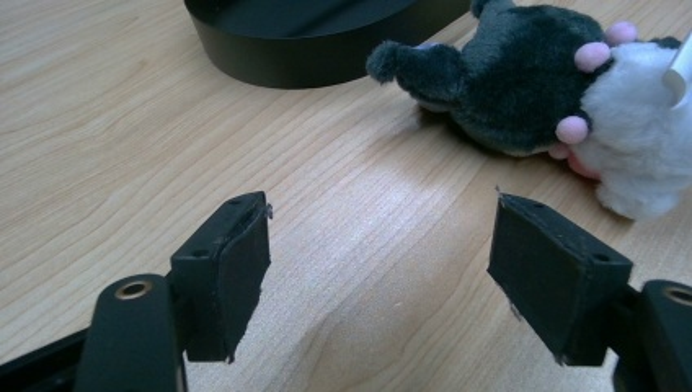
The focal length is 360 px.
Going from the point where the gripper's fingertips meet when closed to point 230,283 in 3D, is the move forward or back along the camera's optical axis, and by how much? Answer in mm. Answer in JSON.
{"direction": "back", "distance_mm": 39}

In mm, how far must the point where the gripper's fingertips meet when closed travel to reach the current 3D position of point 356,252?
32

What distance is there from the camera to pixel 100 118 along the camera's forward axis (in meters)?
0.201

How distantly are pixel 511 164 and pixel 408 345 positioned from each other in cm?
9.4

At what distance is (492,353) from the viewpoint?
0.380ft

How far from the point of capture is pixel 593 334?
67 millimetres

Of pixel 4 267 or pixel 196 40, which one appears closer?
pixel 4 267

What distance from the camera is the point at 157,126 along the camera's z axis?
19.3 centimetres

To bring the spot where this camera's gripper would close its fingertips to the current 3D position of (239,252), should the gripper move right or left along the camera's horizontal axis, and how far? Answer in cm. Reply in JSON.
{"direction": "left", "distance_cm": 3.4}

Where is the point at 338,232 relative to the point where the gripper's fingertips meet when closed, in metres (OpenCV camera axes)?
(-0.013, 0.008, 0.033)

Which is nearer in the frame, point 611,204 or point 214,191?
point 611,204

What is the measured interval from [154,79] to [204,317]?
200 millimetres

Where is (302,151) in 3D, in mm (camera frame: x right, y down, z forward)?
(-21, -22, 175)

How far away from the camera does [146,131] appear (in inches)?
7.55

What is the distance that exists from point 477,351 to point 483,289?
0.022 metres

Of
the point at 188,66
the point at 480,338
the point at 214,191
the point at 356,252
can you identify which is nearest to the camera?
the point at 480,338

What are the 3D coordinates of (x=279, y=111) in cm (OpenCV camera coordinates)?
(-3.6, -4.6, 19.3)

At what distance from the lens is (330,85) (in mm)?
202

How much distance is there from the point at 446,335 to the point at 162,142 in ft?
0.541

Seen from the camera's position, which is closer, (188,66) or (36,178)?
(36,178)

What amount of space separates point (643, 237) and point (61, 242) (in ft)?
0.789

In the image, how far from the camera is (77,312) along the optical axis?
135 mm

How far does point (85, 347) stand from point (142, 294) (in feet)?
0.042

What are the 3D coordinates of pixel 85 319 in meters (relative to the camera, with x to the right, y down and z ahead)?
(-0.099, 0.047, 0.134)

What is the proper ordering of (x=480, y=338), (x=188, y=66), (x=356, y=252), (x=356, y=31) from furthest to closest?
1. (x=188, y=66)
2. (x=356, y=31)
3. (x=356, y=252)
4. (x=480, y=338)

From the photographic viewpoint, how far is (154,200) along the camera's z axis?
0.164 metres

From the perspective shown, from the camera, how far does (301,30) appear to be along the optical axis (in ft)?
0.766
